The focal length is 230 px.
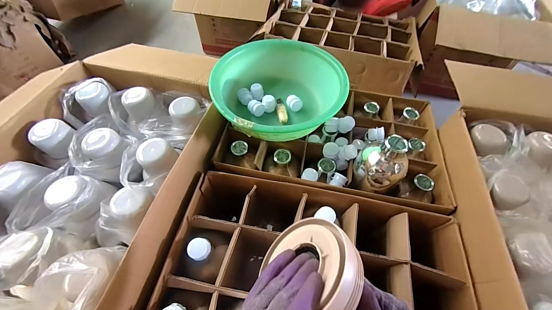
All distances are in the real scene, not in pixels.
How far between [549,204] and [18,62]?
198.5 centimetres

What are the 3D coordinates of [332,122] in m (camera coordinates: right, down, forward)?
(0.158, -0.091, 0.654)

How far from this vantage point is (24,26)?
106.2cm

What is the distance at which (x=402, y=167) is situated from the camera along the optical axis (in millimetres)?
527

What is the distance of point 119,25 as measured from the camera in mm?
1663

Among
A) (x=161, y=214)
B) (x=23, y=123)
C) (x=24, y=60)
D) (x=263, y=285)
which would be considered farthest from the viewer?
(x=24, y=60)

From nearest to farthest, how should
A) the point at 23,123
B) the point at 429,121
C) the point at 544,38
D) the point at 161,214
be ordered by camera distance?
the point at 161,214 < the point at 23,123 < the point at 429,121 < the point at 544,38

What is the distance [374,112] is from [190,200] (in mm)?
585

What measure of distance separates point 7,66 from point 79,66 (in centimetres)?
75.8

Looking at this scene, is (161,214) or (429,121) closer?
(161,214)

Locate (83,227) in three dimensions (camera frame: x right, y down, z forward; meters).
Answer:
(-0.423, 0.159, 0.512)

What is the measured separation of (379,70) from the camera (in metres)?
0.91

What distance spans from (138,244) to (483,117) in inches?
33.46

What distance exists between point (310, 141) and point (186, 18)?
4.339 feet

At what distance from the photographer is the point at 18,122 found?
22.18 inches

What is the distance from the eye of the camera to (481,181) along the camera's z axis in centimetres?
49.9

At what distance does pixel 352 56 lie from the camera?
0.89 m

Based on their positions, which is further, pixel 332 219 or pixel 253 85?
pixel 253 85

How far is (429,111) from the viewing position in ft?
2.40

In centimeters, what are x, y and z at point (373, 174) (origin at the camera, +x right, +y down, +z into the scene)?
(23.0, 4.5, 54.8)

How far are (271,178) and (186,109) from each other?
0.956ft

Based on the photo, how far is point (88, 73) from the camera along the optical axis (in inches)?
27.45

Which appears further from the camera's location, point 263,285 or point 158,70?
point 158,70
